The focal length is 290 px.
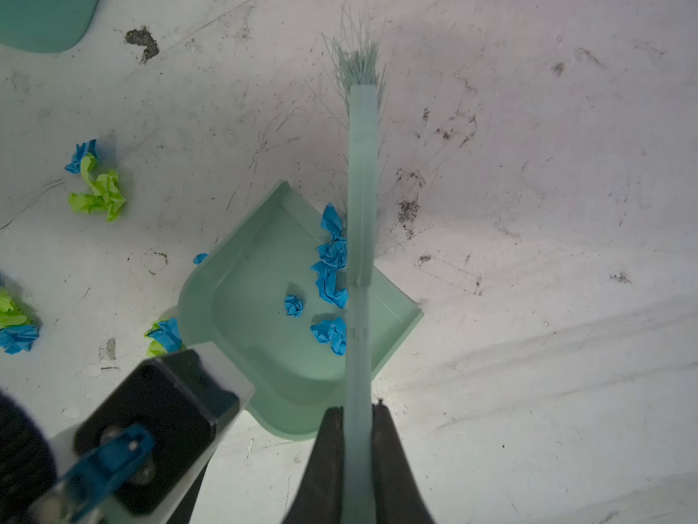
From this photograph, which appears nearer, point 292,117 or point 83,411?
point 292,117

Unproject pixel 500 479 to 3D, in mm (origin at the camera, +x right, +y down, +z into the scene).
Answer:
(116, 155, 227)

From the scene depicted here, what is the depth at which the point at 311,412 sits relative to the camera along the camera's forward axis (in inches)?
8.83

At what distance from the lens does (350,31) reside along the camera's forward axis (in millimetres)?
218

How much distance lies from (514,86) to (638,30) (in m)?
0.085

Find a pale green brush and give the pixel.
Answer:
[361,181]

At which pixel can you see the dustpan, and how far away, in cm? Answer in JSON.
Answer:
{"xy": [258, 318], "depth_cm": 23.6}

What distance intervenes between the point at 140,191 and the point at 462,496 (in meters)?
0.349

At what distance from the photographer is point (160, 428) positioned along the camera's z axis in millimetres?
88

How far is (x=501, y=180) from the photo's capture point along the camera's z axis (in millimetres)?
212

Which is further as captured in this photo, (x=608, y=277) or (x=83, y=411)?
(x=83, y=411)

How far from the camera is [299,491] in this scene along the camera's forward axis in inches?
2.55

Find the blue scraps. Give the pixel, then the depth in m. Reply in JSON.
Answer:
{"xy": [329, 272], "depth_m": 0.226}

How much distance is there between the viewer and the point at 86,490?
6.8 cm

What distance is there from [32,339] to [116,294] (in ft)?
0.298

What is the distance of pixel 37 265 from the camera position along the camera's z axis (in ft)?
0.881

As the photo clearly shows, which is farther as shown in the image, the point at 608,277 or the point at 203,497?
the point at 203,497

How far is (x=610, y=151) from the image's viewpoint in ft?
0.661

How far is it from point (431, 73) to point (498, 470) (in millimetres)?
285

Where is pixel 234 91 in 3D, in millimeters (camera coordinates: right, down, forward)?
(-91, -128, 234)
